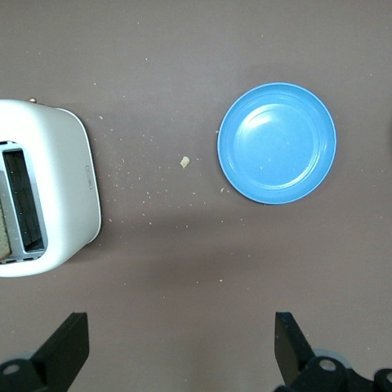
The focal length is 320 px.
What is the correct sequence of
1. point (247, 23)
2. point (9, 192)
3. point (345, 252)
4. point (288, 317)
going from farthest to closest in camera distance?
1. point (345, 252)
2. point (247, 23)
3. point (9, 192)
4. point (288, 317)

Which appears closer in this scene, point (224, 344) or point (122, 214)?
point (122, 214)

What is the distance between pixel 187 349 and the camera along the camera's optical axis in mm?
603

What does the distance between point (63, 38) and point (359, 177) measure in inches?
21.73

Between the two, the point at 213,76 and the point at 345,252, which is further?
the point at 345,252

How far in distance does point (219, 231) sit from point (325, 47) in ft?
1.18

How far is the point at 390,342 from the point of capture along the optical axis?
605mm

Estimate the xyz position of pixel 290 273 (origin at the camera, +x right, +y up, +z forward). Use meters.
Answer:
(0.175, -0.143, 0.581)

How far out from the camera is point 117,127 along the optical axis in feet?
1.76

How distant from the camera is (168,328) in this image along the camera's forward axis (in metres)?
0.60

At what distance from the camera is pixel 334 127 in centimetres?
54.0

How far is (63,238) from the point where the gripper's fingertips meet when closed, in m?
0.29

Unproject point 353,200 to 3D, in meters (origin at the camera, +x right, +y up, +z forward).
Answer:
(0.283, -0.008, 0.560)

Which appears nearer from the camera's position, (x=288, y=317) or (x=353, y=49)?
(x=288, y=317)

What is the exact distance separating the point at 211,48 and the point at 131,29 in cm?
13.4

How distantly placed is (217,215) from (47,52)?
1.275 feet

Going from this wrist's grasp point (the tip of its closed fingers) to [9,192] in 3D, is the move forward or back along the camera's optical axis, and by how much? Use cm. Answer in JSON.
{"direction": "forward", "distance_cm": 23.0}

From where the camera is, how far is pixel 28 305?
584 mm

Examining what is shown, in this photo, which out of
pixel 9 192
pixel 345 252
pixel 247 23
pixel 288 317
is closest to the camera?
pixel 288 317

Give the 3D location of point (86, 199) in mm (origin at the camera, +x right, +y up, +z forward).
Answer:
(-167, -4, 483)

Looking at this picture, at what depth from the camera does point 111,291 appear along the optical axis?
58.2 cm

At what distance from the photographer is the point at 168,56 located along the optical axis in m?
0.52

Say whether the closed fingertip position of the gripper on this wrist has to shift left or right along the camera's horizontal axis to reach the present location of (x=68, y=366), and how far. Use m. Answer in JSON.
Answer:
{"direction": "left", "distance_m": 0.045}

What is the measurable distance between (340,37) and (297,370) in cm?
55.9

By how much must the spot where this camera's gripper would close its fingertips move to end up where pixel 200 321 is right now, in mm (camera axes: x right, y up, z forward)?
(15, -173, 430)

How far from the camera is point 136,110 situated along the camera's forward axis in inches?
20.97

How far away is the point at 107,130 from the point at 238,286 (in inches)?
14.32
